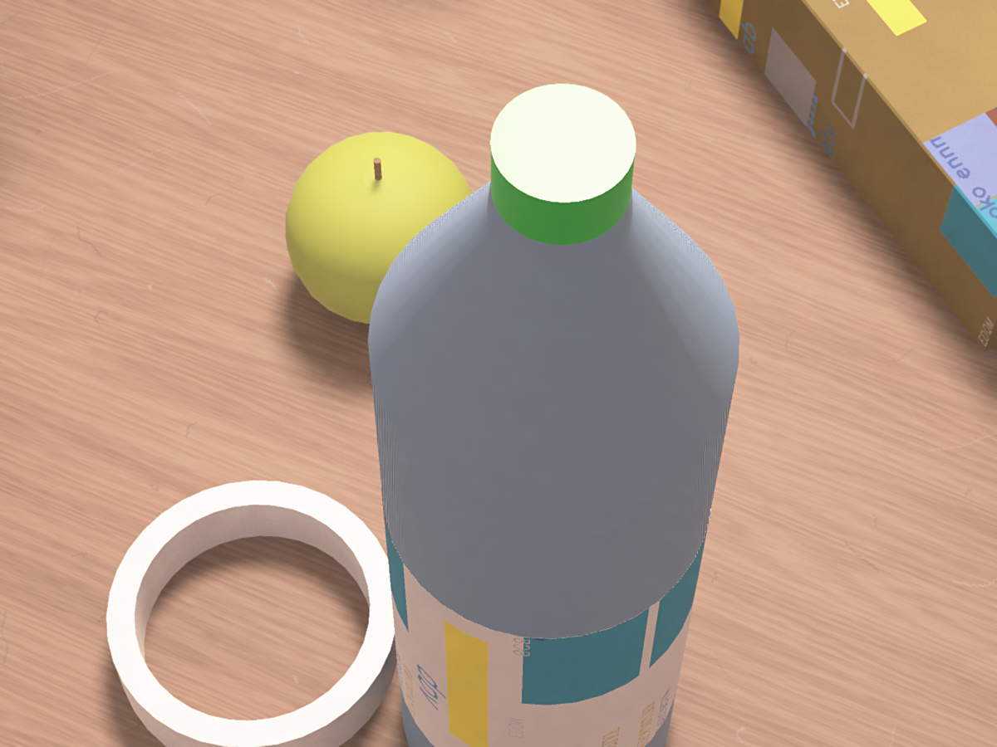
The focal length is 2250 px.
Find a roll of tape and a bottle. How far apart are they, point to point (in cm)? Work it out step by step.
Roll of tape: at (227, 524), depth ≈ 75.2 cm
Bottle: at (548, 441), depth ≈ 50.2 cm
Gap in the image plane ≈ 10.8 cm
Depth gap = 75.2 - 50.2 = 25.0 cm
Straight-line distance = sqrt(gap in the image plane^2 + depth gap^2) = sqrt(10.8^2 + 25.0^2) = 27.2 cm
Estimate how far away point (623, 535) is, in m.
0.533
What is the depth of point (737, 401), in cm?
79.0
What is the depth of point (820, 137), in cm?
84.2
